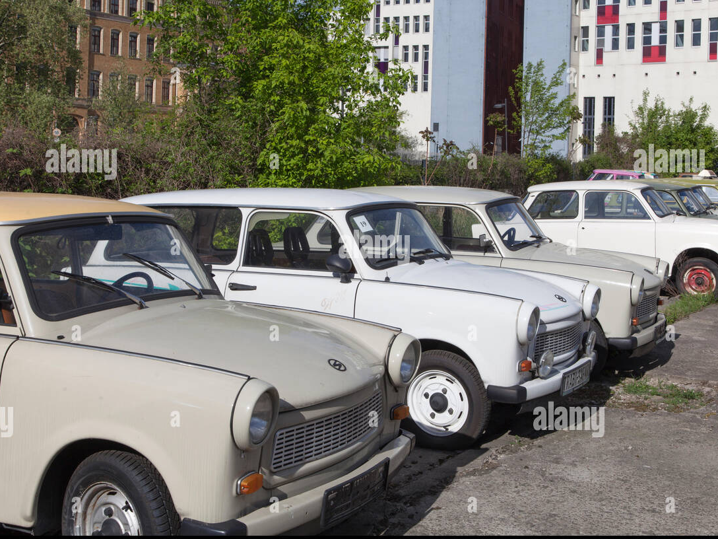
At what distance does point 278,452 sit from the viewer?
3.62 m

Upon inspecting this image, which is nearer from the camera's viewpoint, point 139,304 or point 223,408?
point 223,408

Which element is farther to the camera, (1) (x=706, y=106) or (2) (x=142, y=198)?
(1) (x=706, y=106)

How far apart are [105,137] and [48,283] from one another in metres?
9.12

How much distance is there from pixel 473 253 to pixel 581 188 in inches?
200

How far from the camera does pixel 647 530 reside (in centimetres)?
470

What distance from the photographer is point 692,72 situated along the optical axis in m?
62.1

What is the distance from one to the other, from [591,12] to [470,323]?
2574 inches

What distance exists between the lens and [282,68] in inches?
552

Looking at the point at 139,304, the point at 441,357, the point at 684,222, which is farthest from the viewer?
the point at 684,222

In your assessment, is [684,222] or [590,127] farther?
[590,127]

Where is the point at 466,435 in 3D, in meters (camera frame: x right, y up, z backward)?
(0.77, -1.19, -5.99)

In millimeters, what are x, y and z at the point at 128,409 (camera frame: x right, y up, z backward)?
(-957, -582, -3490)

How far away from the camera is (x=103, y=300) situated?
14.3ft

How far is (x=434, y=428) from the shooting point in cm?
612

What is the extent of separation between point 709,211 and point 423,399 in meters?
11.5

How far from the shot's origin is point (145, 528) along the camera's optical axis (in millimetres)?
3437

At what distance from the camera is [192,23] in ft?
48.8

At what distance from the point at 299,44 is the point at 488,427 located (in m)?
9.06

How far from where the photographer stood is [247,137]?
47.2 feet

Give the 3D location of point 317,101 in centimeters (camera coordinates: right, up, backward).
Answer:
(-70, 285, -1427)

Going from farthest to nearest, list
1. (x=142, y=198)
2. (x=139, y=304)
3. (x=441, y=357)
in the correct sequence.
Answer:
(x=142, y=198)
(x=441, y=357)
(x=139, y=304)

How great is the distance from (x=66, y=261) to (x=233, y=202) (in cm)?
258
